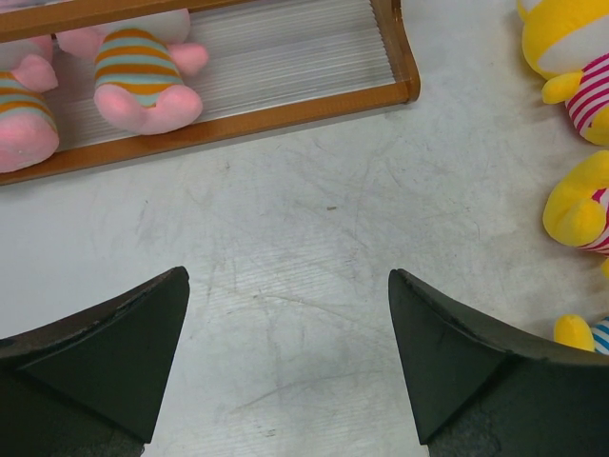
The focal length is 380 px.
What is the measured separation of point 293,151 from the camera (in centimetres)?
41.7

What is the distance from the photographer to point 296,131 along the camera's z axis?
422mm

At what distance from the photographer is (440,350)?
9.5 centimetres

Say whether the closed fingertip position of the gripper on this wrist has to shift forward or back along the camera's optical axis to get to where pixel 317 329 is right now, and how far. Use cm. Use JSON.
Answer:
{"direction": "forward", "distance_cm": 22.6}

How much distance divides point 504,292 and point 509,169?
136 mm

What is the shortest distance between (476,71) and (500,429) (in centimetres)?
46.4

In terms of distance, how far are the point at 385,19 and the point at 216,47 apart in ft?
0.651

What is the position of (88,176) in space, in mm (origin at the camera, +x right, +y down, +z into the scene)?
(-237, -62, 412)

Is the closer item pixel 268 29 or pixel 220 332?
pixel 220 332

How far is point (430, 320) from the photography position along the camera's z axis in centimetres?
10.0

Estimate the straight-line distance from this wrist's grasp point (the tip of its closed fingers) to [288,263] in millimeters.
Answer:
242

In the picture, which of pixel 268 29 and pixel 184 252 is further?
pixel 268 29

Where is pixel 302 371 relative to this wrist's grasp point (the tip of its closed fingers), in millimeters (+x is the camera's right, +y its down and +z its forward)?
(5, 120, 218)

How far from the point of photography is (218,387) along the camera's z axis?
0.365m

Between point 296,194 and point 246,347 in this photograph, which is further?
point 296,194

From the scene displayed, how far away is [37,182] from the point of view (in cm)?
41.0

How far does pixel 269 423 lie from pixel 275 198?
0.225m

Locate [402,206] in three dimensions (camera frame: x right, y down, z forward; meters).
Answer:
(0.107, -0.029, 0.403)

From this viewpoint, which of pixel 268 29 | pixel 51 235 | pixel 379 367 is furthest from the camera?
pixel 268 29

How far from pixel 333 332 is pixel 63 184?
33.5 centimetres

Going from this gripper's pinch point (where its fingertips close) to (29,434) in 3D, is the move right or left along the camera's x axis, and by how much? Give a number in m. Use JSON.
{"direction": "left", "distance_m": 0.044}

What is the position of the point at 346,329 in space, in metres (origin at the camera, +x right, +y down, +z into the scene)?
(0.044, 0.097, 0.376)

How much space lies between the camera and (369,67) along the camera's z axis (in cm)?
43.5

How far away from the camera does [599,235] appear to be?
1.083 ft

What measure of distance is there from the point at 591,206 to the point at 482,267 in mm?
109

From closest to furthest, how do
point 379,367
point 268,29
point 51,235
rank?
point 379,367 < point 51,235 < point 268,29

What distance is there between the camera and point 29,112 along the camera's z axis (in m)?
0.335
